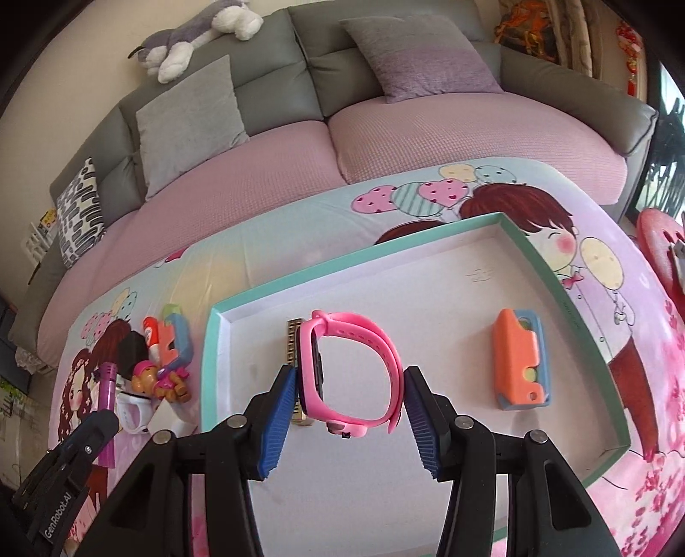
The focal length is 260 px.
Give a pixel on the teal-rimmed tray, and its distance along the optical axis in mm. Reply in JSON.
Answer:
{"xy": [428, 245], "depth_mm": 225}

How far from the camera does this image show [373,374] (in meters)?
0.188

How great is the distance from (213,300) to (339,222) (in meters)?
0.172

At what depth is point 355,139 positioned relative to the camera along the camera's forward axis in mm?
477

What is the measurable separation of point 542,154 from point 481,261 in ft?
1.226

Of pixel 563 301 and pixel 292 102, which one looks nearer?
pixel 563 301

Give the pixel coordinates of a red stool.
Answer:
[661,245]

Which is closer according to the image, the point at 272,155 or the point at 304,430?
the point at 304,430

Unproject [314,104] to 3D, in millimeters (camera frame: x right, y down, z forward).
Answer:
(-111, -669, 700)

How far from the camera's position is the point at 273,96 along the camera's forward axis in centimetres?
64.3

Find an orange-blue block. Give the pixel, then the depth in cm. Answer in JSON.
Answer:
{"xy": [519, 365], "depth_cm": 14.1}

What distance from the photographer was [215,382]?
0.652 ft

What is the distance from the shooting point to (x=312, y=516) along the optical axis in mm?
139

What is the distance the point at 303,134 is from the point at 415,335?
0.642 m

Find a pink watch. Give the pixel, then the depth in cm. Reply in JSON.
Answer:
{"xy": [346, 372], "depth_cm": 19.4}

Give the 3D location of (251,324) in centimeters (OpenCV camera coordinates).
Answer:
(-9.3, 2.2, 24.2)

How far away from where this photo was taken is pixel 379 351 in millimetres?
125

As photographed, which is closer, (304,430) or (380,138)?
(304,430)

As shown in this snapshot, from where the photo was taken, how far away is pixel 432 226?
10.15 inches

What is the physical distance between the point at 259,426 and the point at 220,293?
244mm

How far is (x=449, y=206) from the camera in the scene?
0.266 meters

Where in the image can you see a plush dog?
(193, 39)
